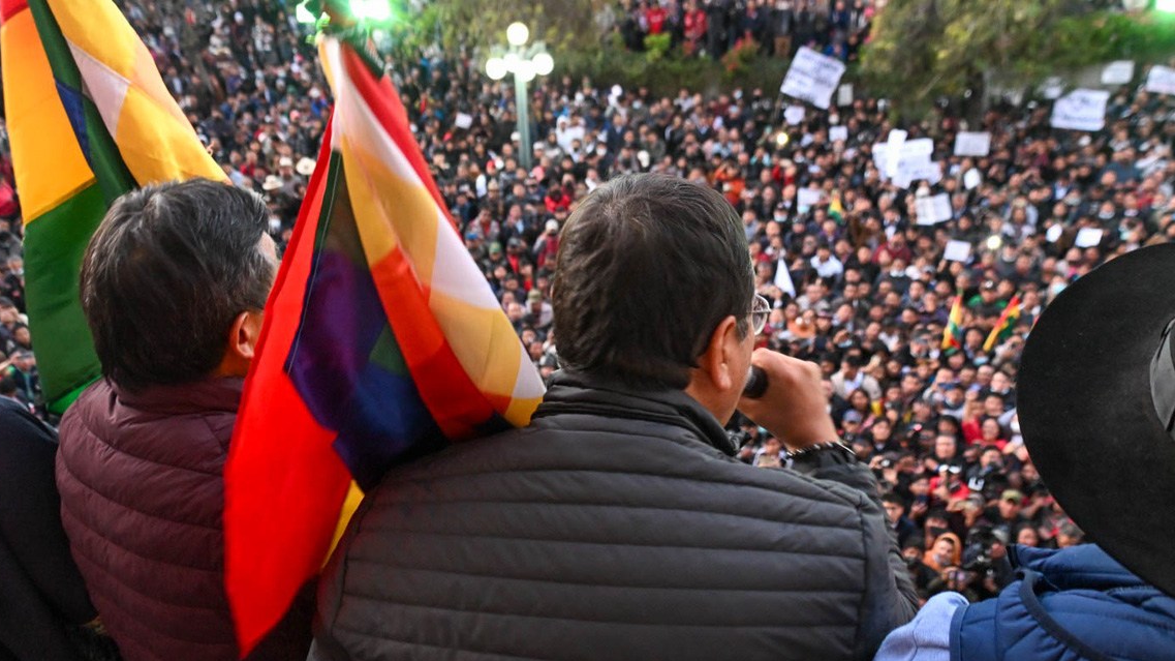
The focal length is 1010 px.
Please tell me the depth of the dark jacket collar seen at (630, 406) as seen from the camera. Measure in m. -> 0.902 metres.
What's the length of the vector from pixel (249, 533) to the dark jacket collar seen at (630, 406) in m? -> 0.364 metres.
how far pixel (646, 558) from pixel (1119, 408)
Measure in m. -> 0.400 metres.
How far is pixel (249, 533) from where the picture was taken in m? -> 0.914 metres.
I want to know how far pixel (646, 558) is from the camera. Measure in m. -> 0.837 metres.
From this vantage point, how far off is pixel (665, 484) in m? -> 0.860 metres.
